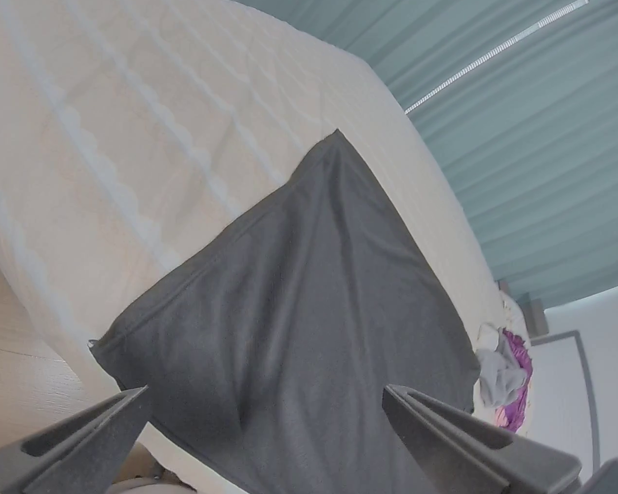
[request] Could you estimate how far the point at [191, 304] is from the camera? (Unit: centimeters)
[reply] The point at [191, 304] sits about 14.8 cm away.
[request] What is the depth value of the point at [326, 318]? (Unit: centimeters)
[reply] That's 22.6 cm.
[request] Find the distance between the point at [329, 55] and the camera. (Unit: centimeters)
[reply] Maybe 69.3 cm.
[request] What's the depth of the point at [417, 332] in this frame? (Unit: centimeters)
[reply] Somewhere near 35.5 cm.
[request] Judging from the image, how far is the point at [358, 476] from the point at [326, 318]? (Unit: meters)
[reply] I'd say 0.160 m.
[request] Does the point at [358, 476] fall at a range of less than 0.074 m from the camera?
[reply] no
